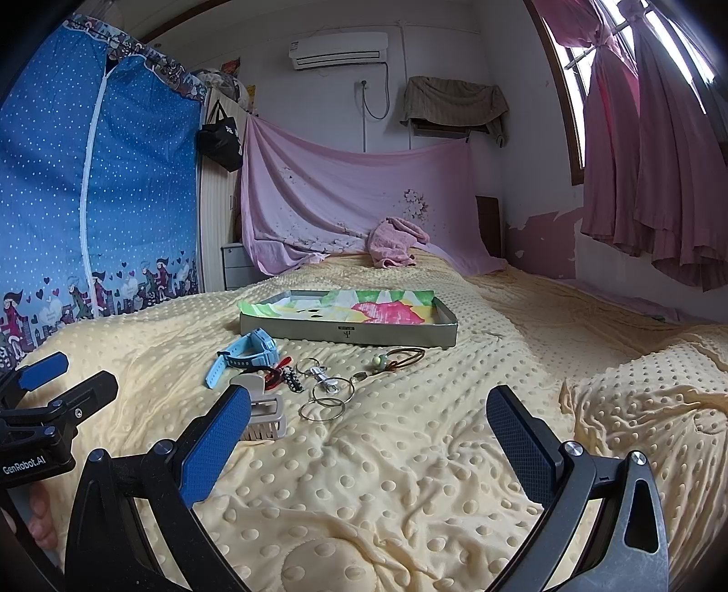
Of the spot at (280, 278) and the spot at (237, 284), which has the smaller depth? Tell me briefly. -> Should be the spot at (280, 278).
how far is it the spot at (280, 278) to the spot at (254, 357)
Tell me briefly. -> Close to 630 mm.
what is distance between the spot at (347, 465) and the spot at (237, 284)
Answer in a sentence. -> It's about 1681 mm.
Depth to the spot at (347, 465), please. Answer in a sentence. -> That's 184 mm.
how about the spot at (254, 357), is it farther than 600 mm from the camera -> no
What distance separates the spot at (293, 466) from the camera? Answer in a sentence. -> It's roughly 182 mm from the lens.
